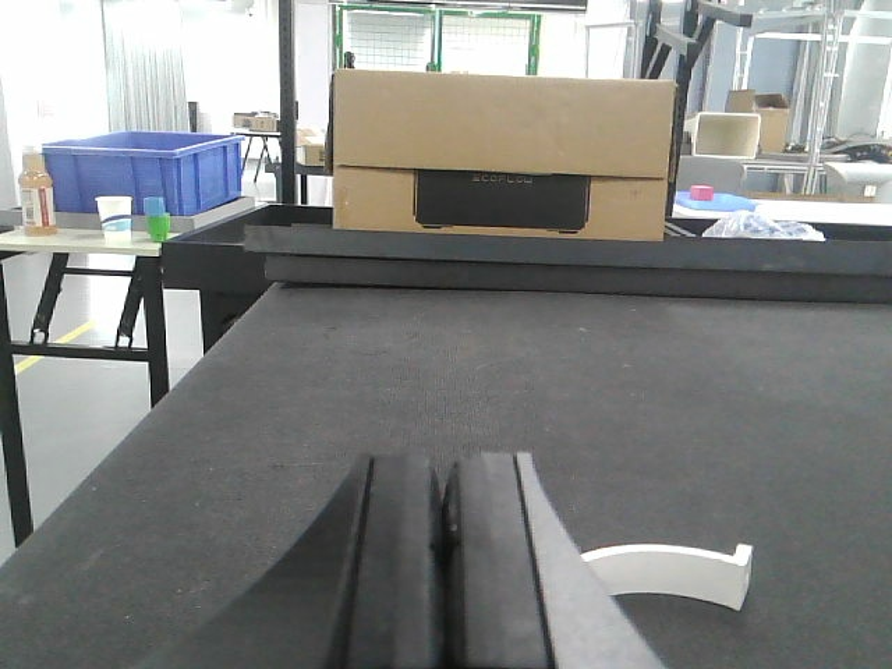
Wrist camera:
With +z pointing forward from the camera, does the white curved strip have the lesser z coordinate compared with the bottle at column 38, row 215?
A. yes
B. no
A.
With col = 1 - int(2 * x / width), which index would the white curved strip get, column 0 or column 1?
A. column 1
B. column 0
B.
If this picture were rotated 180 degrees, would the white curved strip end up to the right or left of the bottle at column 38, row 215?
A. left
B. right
A.
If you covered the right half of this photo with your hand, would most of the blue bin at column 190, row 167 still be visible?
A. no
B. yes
B.
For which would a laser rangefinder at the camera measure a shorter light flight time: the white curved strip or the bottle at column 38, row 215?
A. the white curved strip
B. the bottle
A.
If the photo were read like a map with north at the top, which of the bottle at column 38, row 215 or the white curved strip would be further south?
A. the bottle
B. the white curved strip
B.
